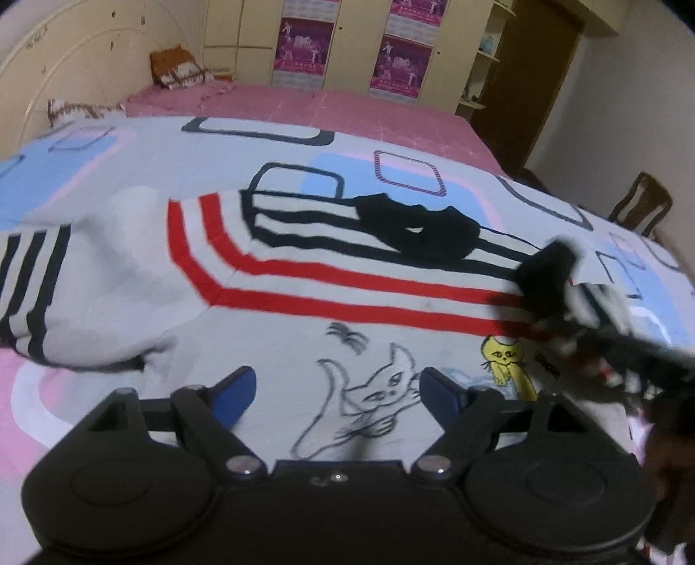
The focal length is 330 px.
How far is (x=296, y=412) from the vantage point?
18.6 cm

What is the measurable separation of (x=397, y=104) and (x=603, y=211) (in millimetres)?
1967

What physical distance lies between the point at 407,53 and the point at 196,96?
5.206ft

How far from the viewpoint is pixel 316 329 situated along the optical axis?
0.756 feet

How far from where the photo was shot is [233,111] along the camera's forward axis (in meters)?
1.271

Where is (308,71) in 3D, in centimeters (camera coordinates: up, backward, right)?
(169.0, -201.8, -24.7)

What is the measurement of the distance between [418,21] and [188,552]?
2700 mm

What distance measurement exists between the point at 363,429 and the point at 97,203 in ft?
1.150

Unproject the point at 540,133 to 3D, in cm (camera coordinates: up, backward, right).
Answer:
(176.1, -270.6, 217.2)

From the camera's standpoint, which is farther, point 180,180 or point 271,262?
point 180,180

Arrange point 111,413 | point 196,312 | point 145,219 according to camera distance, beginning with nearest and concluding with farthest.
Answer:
1. point 111,413
2. point 196,312
3. point 145,219

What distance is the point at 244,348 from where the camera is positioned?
203mm

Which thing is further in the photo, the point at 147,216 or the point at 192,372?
the point at 147,216

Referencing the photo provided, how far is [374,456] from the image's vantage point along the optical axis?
0.177 metres

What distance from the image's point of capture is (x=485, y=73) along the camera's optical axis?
227.2cm

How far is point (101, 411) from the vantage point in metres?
0.071

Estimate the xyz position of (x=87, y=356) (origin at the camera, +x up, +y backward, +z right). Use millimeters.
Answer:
(-42, -169, -174)

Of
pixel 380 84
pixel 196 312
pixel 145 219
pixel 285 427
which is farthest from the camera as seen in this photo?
pixel 380 84

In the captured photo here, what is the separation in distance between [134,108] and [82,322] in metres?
1.392

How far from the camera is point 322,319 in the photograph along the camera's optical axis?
23.8 cm

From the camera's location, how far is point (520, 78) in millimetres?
2276

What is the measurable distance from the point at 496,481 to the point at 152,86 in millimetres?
2003

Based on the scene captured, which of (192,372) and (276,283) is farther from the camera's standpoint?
(276,283)
